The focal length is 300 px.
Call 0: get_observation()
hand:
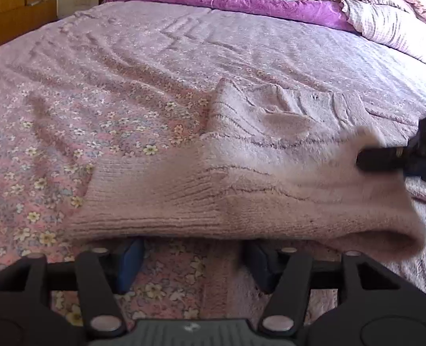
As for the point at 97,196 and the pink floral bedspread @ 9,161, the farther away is the pink floral bedspread @ 9,161.
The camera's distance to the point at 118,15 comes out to 0.77 m.
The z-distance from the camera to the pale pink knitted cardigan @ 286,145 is 0.20 m.
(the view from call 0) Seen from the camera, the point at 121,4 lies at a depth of 0.97 m.
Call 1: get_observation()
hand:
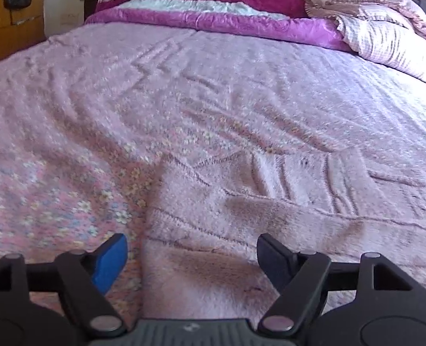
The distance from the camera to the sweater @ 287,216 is 0.20 m.
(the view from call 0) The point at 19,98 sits 0.28 m from the camera.
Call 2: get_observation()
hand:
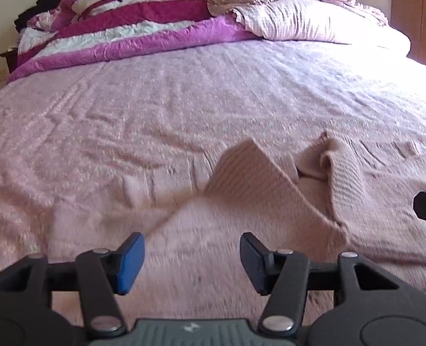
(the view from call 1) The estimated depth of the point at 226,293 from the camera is 0.15 m.
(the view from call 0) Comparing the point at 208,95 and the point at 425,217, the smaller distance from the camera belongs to the point at 425,217.
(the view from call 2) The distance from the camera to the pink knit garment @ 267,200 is 0.23 m.
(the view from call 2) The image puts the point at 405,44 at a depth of 1.16 m.
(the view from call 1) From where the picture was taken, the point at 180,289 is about 0.15 m away.
